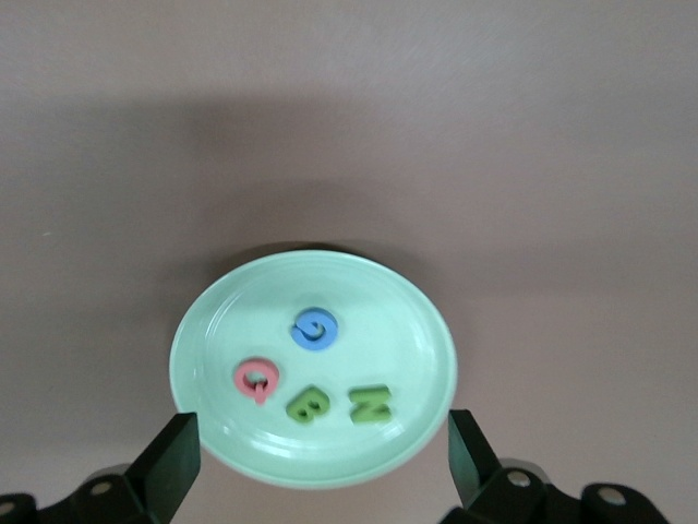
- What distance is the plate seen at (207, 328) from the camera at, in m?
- The camera is 0.293 meters from the plate seen at (207, 328).
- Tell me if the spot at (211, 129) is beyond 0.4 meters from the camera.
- No.
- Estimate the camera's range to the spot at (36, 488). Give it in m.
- Maybe 0.354 meters.
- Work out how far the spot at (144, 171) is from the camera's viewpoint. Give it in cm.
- Approximately 26.2 centimeters.
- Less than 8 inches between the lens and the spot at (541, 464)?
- No.
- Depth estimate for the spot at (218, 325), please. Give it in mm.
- Somewhere near 298 millimeters.
